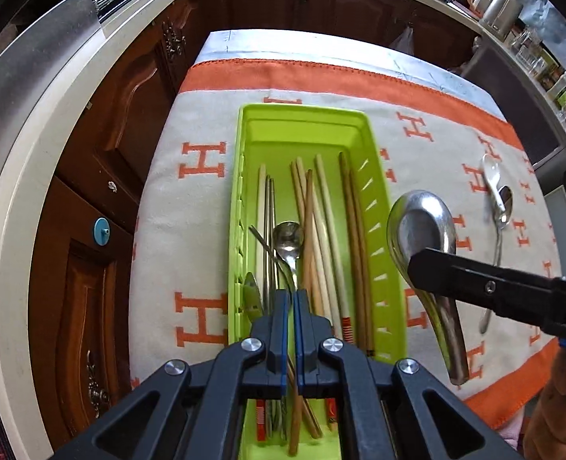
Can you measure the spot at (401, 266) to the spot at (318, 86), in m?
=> About 0.263 m
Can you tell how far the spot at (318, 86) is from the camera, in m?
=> About 0.279 m
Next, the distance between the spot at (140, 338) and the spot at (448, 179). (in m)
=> About 0.373 m
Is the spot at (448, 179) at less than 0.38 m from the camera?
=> Yes
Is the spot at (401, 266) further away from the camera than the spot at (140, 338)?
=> No
